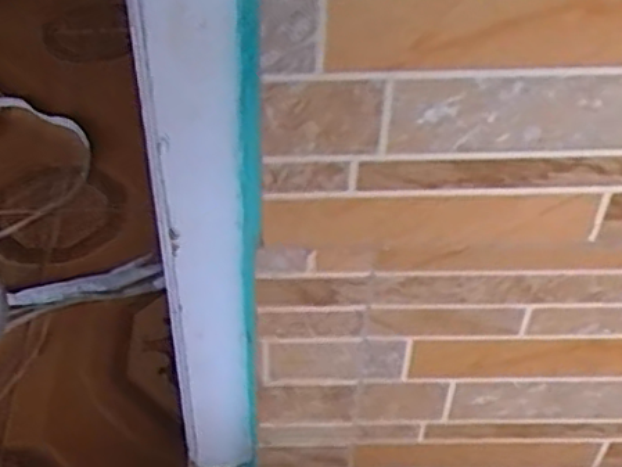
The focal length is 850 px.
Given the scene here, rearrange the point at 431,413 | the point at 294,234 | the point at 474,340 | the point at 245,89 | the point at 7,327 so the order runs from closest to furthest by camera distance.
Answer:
1. the point at 245,89
2. the point at 294,234
3. the point at 474,340
4. the point at 431,413
5. the point at 7,327

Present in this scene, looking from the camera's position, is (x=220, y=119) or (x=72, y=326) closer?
(x=220, y=119)

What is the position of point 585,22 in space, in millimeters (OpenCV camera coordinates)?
(110, -85, 352)

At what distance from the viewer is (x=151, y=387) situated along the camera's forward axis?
0.765 metres

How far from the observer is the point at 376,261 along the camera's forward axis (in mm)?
442

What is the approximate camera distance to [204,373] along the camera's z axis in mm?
526

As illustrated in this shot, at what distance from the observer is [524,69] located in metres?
0.367

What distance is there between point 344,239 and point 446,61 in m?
0.108

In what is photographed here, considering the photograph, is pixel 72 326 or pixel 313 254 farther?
pixel 72 326

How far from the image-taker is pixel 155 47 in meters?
0.356

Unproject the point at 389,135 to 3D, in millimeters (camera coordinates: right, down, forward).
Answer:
(35, -44, 383)

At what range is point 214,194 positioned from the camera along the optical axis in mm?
436

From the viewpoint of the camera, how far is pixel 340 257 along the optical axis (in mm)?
437

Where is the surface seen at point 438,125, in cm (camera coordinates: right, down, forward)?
(5.6, -4.8, 38.4)

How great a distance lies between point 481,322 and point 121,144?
606 millimetres

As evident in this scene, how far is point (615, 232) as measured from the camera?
439 mm

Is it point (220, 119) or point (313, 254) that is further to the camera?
point (313, 254)

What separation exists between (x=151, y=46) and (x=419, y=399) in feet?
0.934

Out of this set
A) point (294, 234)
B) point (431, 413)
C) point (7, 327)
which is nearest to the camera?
point (294, 234)

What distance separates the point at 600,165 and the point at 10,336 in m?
0.585

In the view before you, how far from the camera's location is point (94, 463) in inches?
28.00

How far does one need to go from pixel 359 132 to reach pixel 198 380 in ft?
0.725

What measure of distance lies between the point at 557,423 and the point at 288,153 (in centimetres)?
28.7
